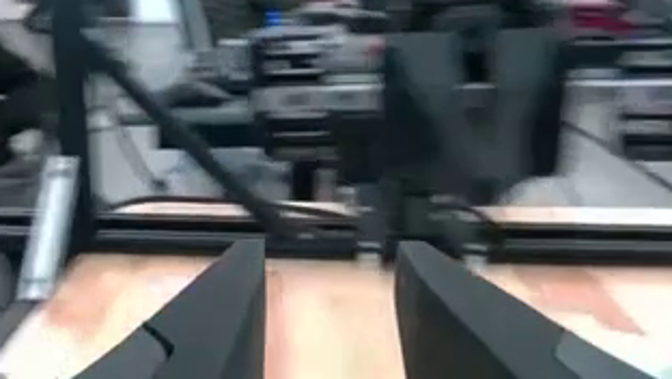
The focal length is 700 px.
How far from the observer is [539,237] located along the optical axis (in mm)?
787

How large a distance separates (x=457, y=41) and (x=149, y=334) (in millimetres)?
217

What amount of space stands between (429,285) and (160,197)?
82.3cm

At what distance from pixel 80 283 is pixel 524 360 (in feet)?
2.189

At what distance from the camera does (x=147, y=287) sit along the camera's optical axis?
0.672 m

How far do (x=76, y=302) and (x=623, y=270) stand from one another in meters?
0.548

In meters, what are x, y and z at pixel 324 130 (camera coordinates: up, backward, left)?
(0.026, -0.304, 0.006)

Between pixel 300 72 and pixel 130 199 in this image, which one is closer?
pixel 300 72

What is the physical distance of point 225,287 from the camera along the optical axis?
0.284ft

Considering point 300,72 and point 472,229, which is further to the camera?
point 472,229

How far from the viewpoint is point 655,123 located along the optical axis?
11.34 inches

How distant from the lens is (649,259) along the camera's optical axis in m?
0.768

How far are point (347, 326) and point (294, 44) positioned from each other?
0.375 metres

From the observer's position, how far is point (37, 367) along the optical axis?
535mm

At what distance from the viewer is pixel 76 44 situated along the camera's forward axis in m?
0.670

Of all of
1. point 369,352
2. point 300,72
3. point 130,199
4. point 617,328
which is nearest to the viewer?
point 300,72

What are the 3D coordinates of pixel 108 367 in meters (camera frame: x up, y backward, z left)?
(-0.017, -0.066, 0.022)

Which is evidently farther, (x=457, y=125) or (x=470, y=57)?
(x=470, y=57)

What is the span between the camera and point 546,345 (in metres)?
0.073

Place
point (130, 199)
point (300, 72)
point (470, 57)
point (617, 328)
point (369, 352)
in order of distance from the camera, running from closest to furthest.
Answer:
1. point (470, 57)
2. point (300, 72)
3. point (369, 352)
4. point (617, 328)
5. point (130, 199)

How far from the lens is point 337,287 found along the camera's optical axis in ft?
2.262

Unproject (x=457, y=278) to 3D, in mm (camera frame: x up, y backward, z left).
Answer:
(-11, -91, -15)

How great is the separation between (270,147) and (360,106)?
0.148ft
